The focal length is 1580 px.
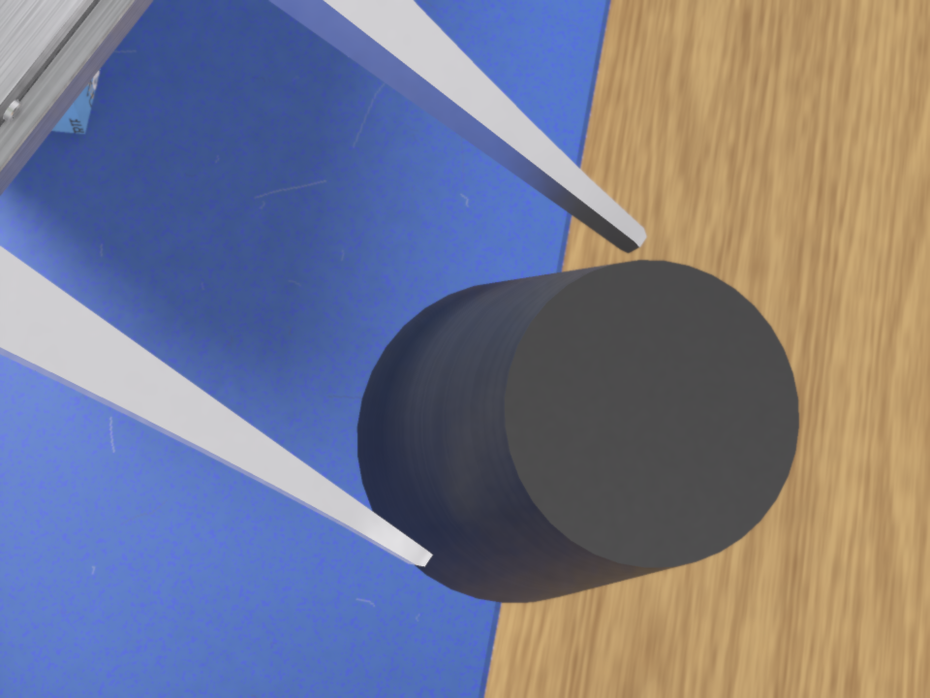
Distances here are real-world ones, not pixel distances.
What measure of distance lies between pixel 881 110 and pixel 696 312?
5.076 ft

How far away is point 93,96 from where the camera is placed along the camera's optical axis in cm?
63.7

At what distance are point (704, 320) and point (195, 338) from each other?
1.082ft

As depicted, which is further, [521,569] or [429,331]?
[429,331]

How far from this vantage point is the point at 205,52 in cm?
64.8

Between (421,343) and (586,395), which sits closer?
(586,395)

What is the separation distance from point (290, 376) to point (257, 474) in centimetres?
26.3

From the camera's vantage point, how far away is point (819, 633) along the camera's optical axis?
1523 mm

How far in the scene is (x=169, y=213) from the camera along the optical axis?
618mm

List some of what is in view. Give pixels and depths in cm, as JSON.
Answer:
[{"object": "cup", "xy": [578, 428], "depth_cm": 29.4}]

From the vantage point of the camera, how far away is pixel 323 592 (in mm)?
557

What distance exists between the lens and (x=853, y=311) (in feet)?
5.459

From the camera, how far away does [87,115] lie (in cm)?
63.2

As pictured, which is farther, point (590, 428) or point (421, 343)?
point (421, 343)

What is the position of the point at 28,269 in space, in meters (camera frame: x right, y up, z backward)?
(-0.088, 0.016, -0.320)

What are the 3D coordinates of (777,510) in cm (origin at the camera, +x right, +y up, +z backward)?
(31.0, -16.0, -157.3)

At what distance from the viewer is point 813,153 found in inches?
68.57

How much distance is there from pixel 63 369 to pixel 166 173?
0.315m
